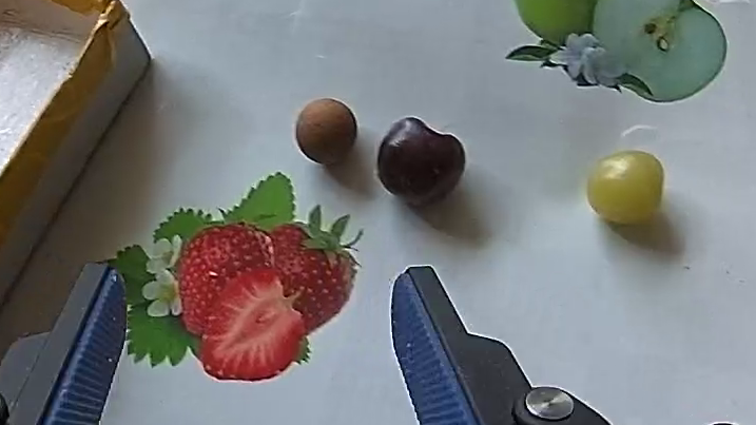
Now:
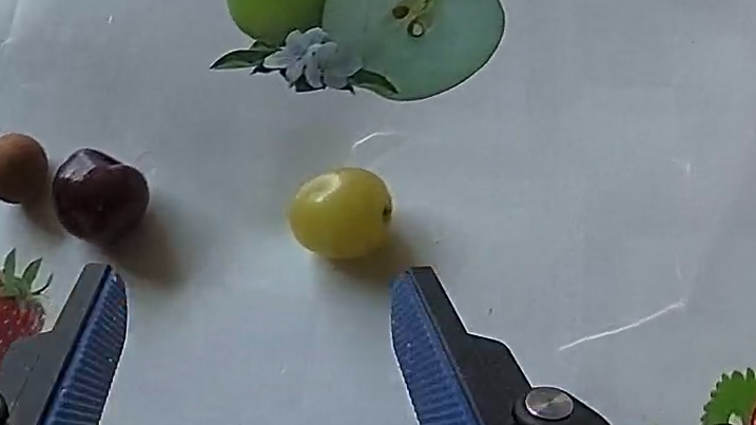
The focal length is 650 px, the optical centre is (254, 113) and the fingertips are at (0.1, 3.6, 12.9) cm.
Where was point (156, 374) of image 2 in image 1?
[469, 318]
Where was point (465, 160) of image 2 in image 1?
[704, 154]
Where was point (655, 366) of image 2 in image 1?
out of view
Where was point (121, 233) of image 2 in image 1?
[442, 194]
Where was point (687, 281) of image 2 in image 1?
out of view
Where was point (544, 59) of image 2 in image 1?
[755, 79]
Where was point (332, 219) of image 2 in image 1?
[623, 192]
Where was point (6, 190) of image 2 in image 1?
[317, 150]
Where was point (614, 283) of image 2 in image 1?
out of view
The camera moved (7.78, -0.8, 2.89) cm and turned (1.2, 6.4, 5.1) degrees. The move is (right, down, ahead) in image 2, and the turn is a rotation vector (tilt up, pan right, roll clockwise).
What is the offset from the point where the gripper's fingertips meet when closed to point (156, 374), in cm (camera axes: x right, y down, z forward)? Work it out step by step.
Match in image 1: (469, 318)
Lens distortion: too large to triangulate
Depth by eye ≈ 16.4 cm
Right of the camera ≈ -2.6 cm
Down from the camera ≈ 7.0 cm
From the fingertips = (right, down, depth) - fingertips = (-2.6, 7.0, 16.4) - (0.1, 3.6, 12.9) = (-2.7, 3.4, 3.5) cm
Would closing now pinch that exact spot? no
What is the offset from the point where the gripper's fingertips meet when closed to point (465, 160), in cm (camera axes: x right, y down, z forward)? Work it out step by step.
Match in image 1: (704, 154)
Lens distortion: too large to triangulate
Depth by eye ≈ 17.5 cm
Right of the camera ≈ 5.9 cm
Down from the camera ≈ 1.3 cm
From the fingertips = (right, down, depth) - fingertips = (5.9, 1.3, 17.5) - (0.1, 3.6, 12.9) = (5.8, -2.3, 4.6) cm
Would closing now pinch that exact spot? no
